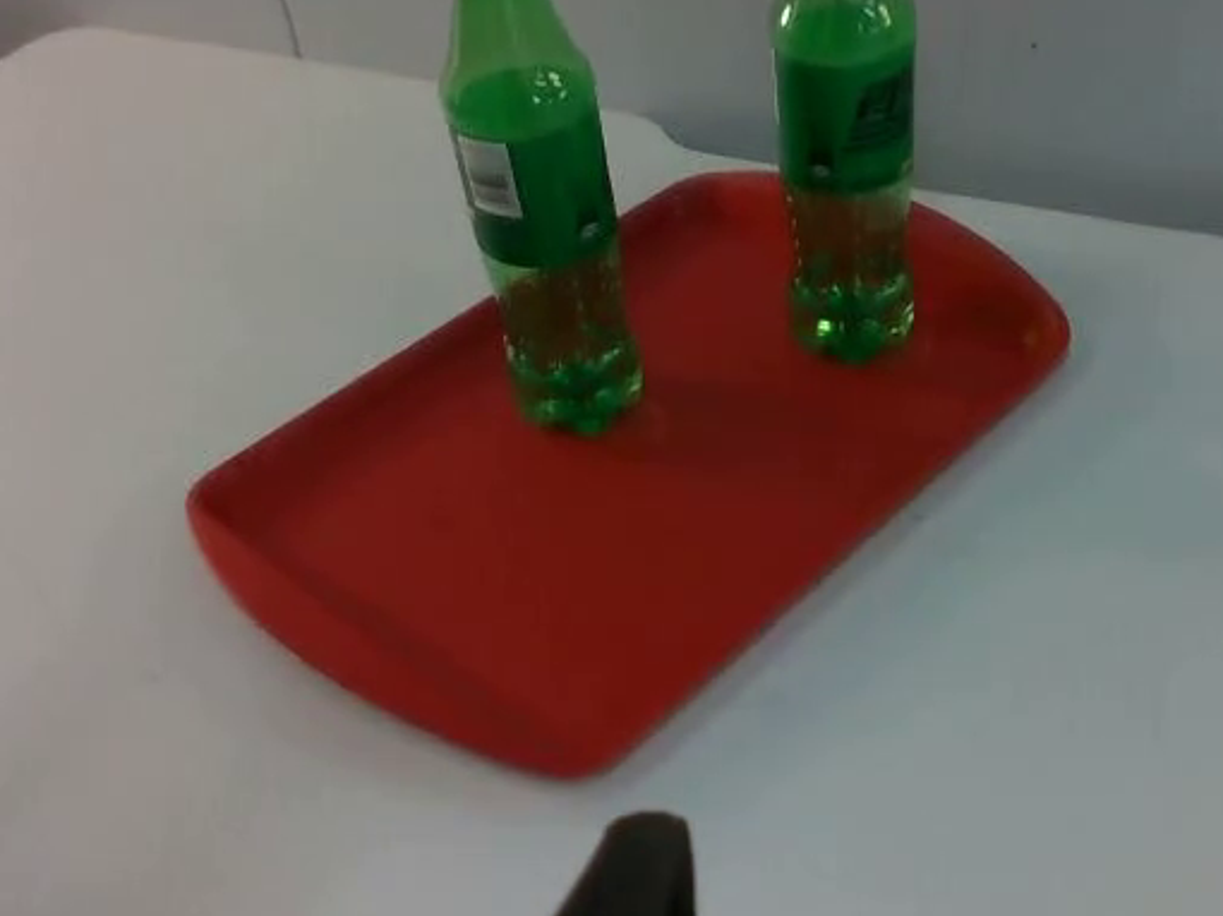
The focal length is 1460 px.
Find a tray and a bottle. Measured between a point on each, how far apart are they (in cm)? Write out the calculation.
Tray: pixel (528, 591), depth ≈ 60.8 cm
Bottle: pixel (516, 87), depth ≈ 56.5 cm
Offset across the image ≈ 19.7 cm
Depth offset = 60.8 - 56.5 = 4.3 cm
Total distance = √(offset across the image² + depth offset²) = √(19.7² + 4.3²) = 20.2 cm
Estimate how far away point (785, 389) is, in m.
0.695
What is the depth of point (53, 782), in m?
0.556
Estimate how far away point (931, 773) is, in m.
0.530
